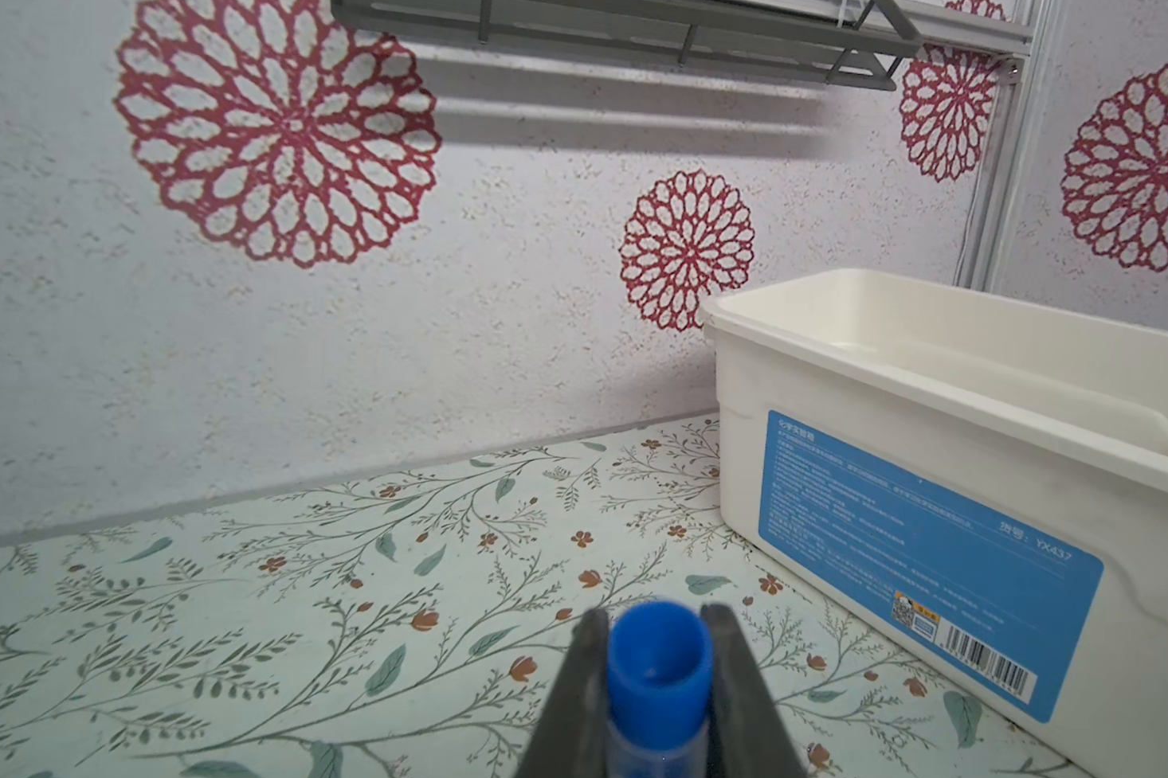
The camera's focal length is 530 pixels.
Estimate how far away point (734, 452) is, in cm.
39.8
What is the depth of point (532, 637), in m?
0.330
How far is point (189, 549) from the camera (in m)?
0.382
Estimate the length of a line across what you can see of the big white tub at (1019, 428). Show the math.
Physical span ≈ 26.7 cm
Edges: (1005, 716), (1089, 316)
Apparent span = √((1089 - 1005)² + (716 - 316)²) = 409 px
